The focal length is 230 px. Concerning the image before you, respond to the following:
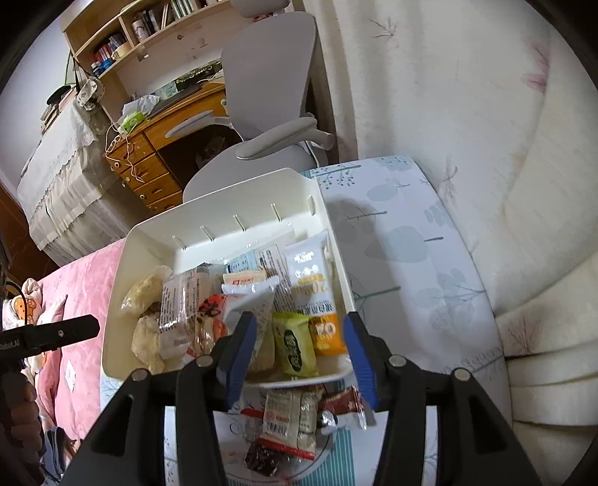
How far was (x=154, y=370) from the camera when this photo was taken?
0.218m

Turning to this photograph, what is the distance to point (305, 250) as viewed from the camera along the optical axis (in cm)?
23.5

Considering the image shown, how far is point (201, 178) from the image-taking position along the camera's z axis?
831 mm

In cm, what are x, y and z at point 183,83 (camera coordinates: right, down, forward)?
(-70.7, -105.2, 95.6)

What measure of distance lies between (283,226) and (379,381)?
296mm

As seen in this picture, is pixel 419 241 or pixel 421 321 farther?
pixel 419 241

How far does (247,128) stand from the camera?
0.819 m

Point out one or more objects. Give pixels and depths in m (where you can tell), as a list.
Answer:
- cream quilted bed (523,187)
- orange-and-white packet (325,329): 0.210 m
- green packet (295,344): 0.205 m
- white bin (318,194): 0.260 m
- wooden desk (161,150): 0.999 m

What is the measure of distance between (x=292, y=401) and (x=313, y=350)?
6.1 cm

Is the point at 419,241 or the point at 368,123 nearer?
the point at 419,241

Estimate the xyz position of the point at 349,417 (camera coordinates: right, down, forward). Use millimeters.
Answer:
(49, 160, 184)

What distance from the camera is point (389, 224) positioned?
310 millimetres

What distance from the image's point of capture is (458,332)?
21.3 cm

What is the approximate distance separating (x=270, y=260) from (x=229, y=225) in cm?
11.3

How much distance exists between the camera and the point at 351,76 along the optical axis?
0.308 meters

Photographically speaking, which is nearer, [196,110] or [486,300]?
[486,300]

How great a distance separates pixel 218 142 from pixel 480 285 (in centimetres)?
165.1

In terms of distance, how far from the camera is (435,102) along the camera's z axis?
0.229 meters
